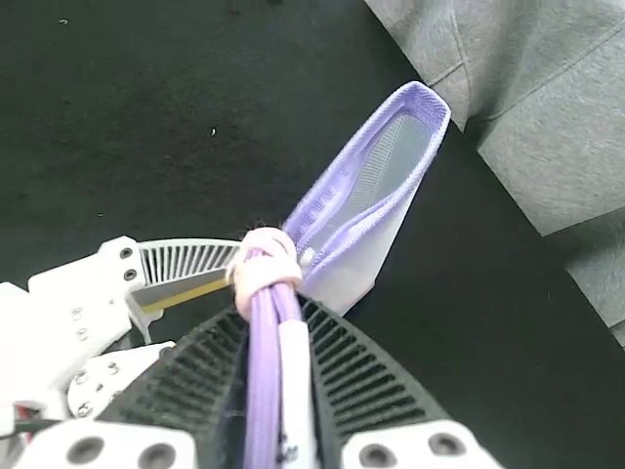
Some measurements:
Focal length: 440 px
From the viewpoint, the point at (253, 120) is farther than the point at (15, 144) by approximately 6.9 cm.
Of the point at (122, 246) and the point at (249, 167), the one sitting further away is the point at (249, 167).
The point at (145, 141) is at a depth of 41.6 cm.
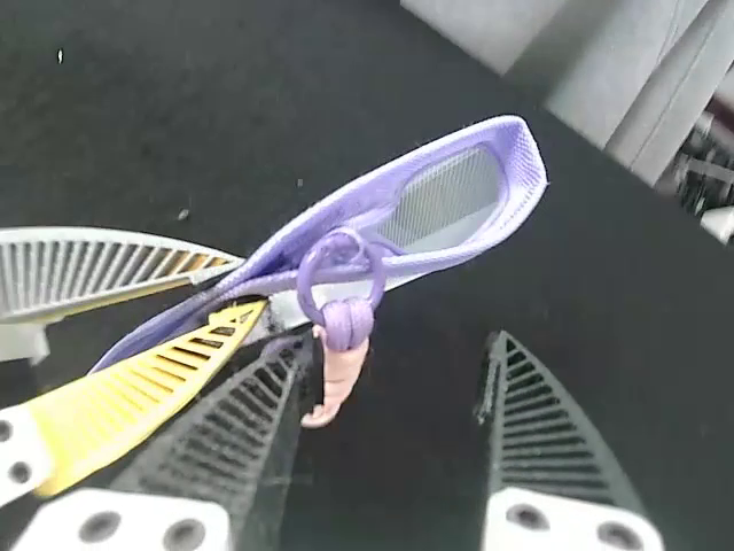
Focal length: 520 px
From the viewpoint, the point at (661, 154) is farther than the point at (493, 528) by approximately 47.7 cm.
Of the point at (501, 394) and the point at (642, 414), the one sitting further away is the point at (642, 414).
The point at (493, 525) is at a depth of 7.5 cm.
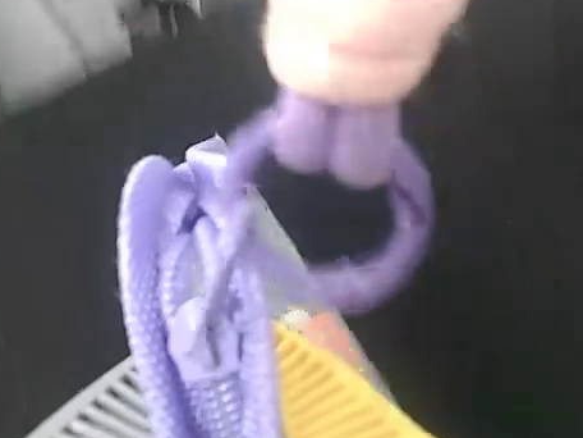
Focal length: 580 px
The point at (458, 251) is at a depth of 32.4 cm.
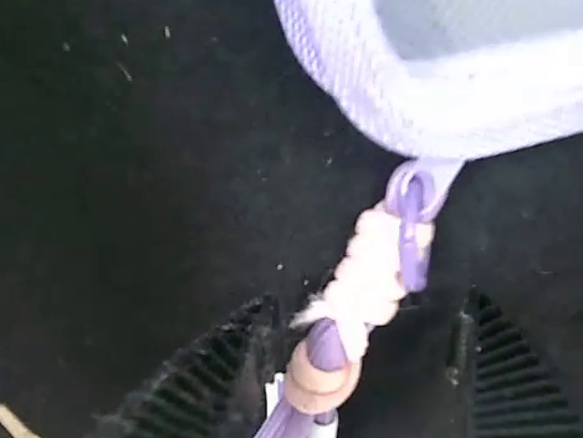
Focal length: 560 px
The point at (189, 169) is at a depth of 13.9 cm.
